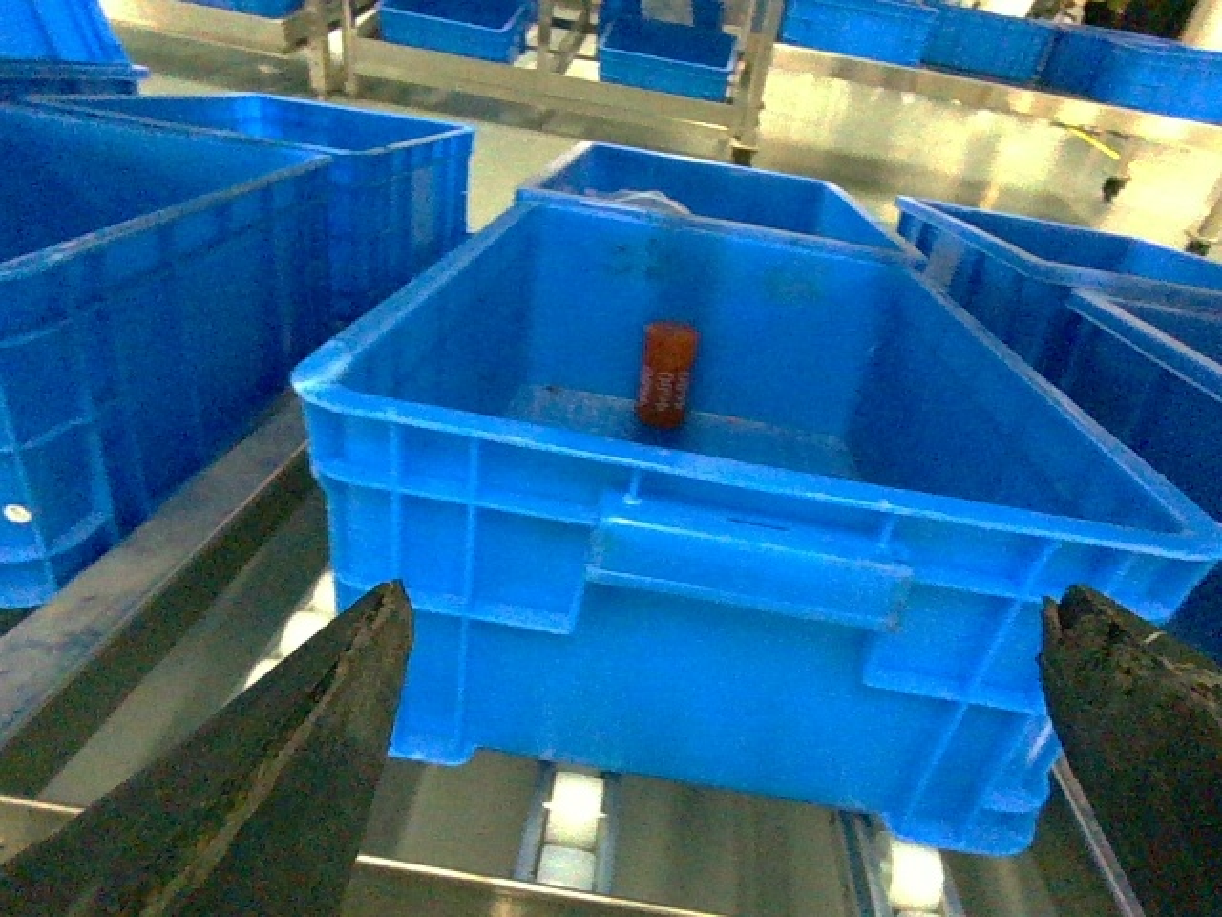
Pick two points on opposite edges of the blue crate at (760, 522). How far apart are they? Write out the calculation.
True size: about 30.3 cm
Opposite edges: (309, 448), (1185, 592)
Size in the image = sqrt((1185 - 309)^2 + (592 - 448)^2) = 888 px
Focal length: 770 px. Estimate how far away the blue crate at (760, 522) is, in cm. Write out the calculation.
Distance from the camera = focal length * true size / size in the image = 770 * 30.3 / 888 = 26.3 cm
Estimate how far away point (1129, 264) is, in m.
0.999
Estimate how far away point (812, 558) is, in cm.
24.1
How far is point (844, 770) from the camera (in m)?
0.304
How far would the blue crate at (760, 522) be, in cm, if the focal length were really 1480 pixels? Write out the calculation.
Distance from the camera = focal length * true size / size in the image = 1480 * 30.3 / 888 = 50.5 cm
